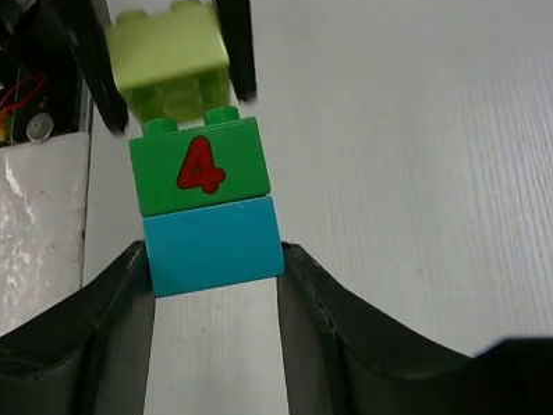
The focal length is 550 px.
point-to-point distance the surface at x=464, y=249–the surface at x=75, y=224 (mm) ... 306
line length the surface at x=369, y=224 to the surface at x=160, y=283 (mm) ... 282
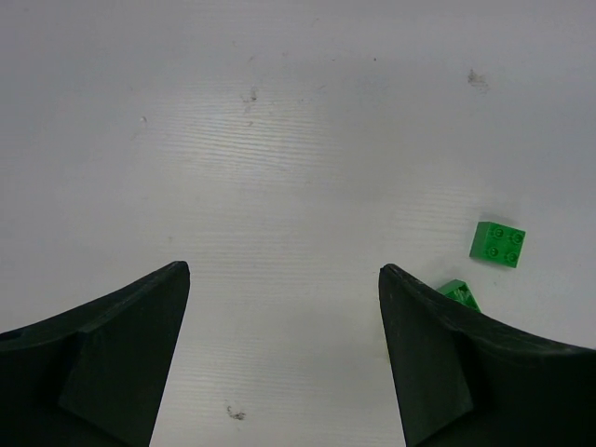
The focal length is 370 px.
point-to-point distance the surface at x=413, y=331–the surface at x=53, y=278 (mm) ... 320
line length the surface at x=399, y=88 to the surface at x=519, y=210 (mm) ... 148
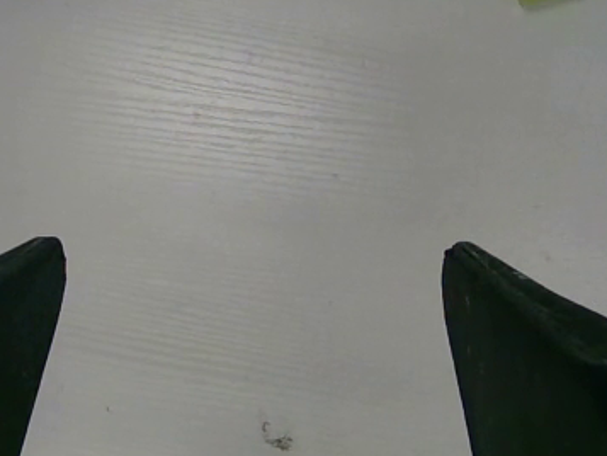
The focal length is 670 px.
point-to-point distance the surface at x=531, y=14–the surface at x=538, y=72 (mm) ... 32
line length the surface at x=563, y=279 to the surface at x=487, y=451 (mm) ... 232
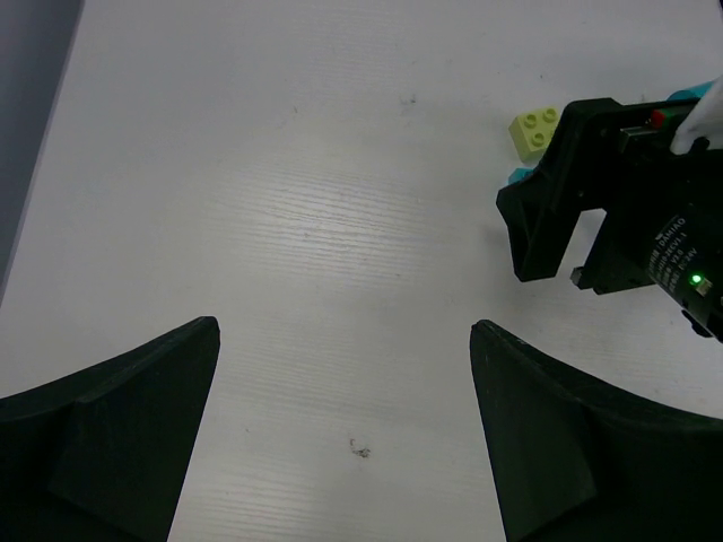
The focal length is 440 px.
point-to-point distance the surface at x=665, y=90–the surface at x=447, y=360 (mm) ... 287
line length the surface at x=119, y=447 to the surface at x=548, y=453 (mm) ... 87
